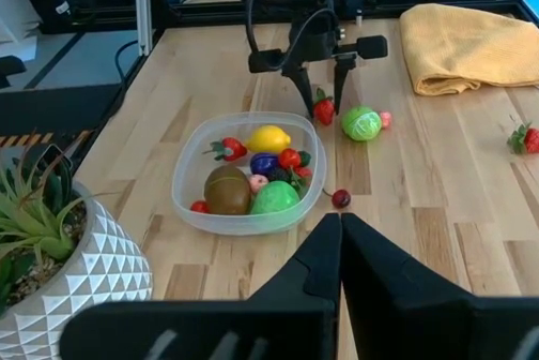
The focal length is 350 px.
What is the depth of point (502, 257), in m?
0.354
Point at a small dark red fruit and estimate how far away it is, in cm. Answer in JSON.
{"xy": [340, 197], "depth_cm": 40.2}
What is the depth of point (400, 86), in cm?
55.2
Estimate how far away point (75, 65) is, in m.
0.662
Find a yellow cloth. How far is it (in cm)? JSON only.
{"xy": [471, 47], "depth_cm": 54.9}
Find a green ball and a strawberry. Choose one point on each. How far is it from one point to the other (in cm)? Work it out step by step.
Green ball: pixel (362, 122), depth ≈ 45.1 cm
Strawberry: pixel (525, 141), depth ≈ 43.3 cm
Offset across the image ≈ 20.5 cm
Depth offset = 45.1 - 43.3 = 1.8 cm
Distance = √(offset across the image² + depth offset²) = √(20.5² + 1.8²) = 20.6 cm
